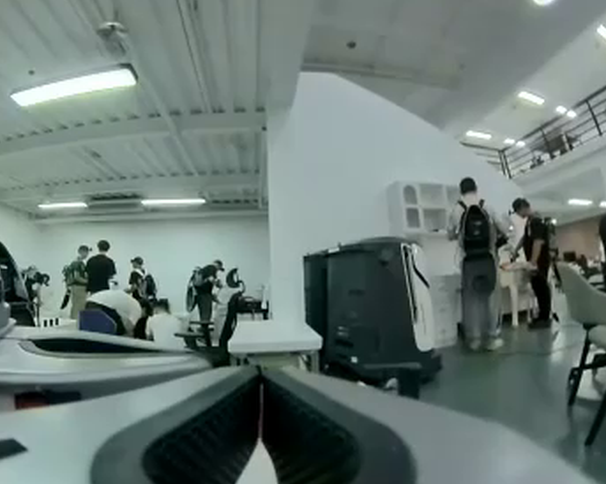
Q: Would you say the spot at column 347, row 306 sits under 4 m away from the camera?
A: yes
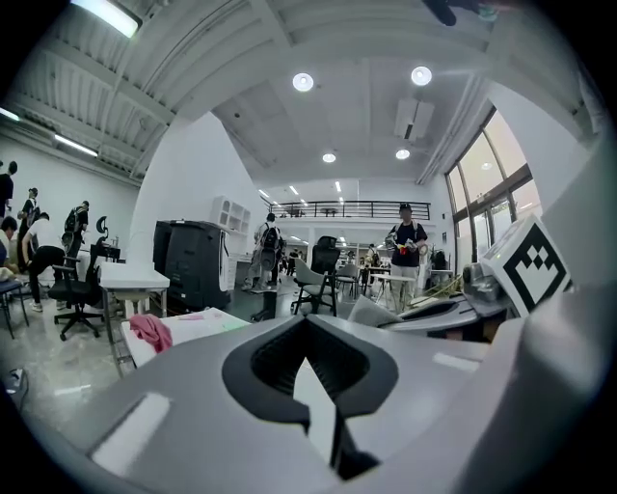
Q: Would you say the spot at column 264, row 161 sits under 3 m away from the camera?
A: no
